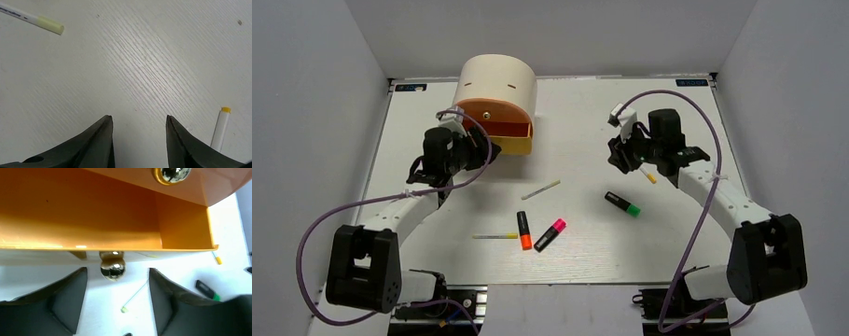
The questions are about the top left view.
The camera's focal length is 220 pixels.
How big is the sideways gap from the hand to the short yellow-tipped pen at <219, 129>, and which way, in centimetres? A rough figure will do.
Right by 10 centimetres
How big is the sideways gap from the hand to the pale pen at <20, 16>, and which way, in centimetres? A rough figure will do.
Left by 15 centimetres
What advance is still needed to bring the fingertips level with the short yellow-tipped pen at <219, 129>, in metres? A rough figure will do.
0.06 metres
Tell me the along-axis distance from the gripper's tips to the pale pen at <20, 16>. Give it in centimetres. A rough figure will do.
16 centimetres
